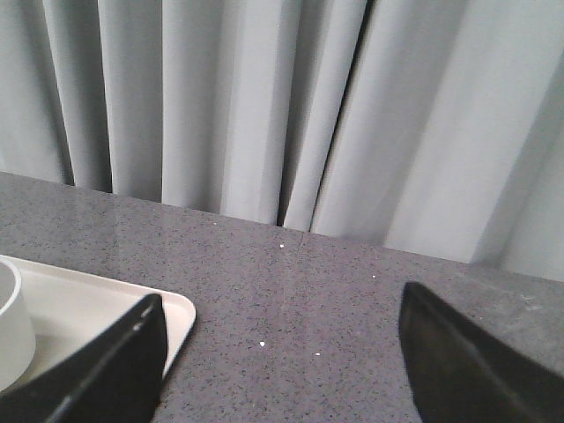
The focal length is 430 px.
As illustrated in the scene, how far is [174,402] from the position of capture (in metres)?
0.384

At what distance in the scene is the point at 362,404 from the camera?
403 mm

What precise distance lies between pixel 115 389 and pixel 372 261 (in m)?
0.553

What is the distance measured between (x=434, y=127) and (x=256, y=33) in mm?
269

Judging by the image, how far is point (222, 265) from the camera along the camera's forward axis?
1.843ft

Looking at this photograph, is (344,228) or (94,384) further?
(344,228)

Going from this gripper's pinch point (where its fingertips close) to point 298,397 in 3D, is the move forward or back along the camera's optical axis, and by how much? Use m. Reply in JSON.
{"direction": "forward", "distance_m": 0.286}

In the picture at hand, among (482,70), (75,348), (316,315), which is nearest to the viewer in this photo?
(75,348)

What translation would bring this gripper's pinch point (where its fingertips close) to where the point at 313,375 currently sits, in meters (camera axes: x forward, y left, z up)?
(0.309, -0.030, -0.138)

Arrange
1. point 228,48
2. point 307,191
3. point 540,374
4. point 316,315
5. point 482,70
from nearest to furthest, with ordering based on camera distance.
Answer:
point 540,374 < point 316,315 < point 482,70 < point 228,48 < point 307,191

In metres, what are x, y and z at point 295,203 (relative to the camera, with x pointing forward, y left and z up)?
(0.644, -0.024, -0.002)

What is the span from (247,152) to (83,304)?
290mm

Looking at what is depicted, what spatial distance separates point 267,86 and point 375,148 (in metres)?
0.169

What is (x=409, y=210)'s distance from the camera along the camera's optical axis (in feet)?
2.160

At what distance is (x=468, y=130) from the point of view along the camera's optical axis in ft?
1.862

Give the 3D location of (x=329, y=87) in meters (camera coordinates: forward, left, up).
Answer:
(0.558, -0.064, 0.146)

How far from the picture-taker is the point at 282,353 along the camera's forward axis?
1.462 feet

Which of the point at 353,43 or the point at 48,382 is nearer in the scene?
the point at 48,382

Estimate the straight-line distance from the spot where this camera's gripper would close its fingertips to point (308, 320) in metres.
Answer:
0.391

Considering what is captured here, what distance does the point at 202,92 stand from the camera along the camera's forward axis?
617mm

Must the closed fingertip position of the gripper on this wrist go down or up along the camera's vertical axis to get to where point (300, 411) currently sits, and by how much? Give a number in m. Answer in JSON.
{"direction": "down", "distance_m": 0.155}

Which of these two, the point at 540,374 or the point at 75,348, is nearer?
the point at 540,374

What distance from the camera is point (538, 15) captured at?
0.482 meters

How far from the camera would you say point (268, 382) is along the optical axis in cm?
41.3

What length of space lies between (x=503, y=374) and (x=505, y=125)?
1.779ft

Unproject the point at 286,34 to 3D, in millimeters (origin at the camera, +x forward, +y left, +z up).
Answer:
(543, -9, 207)

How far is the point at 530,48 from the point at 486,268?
0.299 metres
